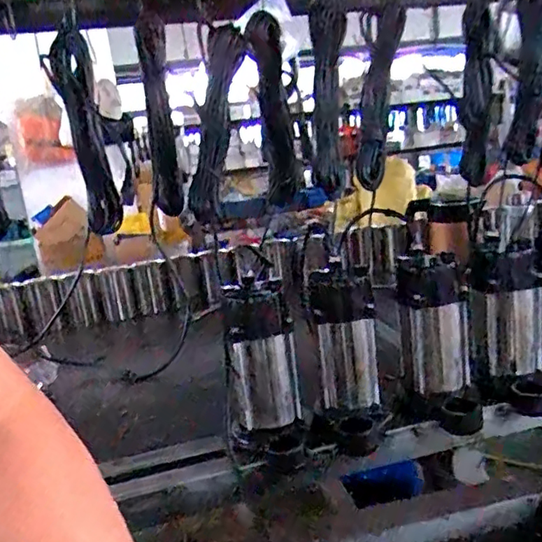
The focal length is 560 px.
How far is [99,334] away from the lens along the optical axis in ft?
4.93

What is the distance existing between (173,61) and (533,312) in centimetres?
91.4

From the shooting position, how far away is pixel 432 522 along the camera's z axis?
2.051ft

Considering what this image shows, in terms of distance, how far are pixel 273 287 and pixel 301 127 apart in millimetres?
432

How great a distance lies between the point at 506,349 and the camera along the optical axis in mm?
870

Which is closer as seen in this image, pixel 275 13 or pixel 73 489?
pixel 73 489

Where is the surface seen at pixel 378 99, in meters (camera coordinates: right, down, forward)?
(0.197, -0.313, 1.016)

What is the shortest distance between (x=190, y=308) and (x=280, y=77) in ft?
2.08

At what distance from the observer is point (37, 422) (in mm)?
345

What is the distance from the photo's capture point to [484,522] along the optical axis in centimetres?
61.3

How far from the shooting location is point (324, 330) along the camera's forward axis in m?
0.78

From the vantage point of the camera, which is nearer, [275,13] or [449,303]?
[449,303]

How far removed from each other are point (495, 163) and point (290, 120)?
119.0 cm

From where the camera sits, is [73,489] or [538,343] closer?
[73,489]

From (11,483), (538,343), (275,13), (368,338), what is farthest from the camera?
(275,13)

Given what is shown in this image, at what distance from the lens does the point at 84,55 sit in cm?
95.3

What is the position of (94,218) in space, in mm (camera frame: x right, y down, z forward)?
(-336, -99, 1058)

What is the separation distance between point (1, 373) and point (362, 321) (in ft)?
1.65

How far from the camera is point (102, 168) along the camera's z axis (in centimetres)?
101.4

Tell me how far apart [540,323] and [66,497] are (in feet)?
2.41

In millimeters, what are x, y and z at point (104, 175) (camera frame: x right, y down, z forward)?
(-303, -173, 1016)

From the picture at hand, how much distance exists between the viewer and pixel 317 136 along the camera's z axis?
1.08m

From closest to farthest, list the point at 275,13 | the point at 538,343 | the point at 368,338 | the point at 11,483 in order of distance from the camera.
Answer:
the point at 11,483 < the point at 368,338 < the point at 538,343 < the point at 275,13
